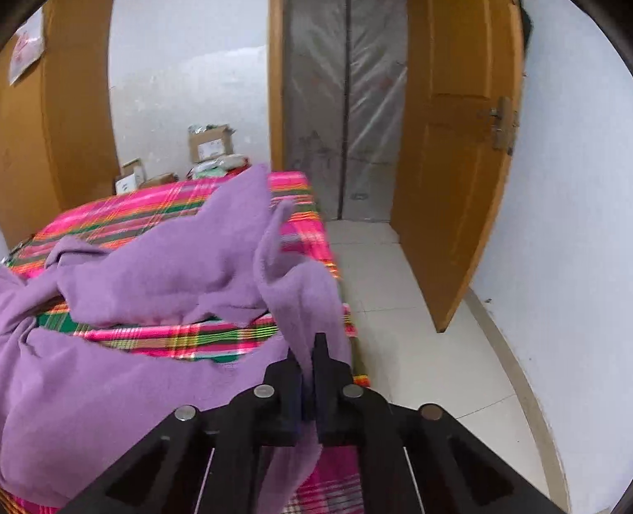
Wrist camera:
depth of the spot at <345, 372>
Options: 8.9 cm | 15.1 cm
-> 8.9 cm
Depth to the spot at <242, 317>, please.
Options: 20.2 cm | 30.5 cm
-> 20.2 cm
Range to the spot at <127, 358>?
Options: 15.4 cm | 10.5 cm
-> 15.4 cm
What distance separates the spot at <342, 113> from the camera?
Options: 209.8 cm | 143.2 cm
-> 143.2 cm
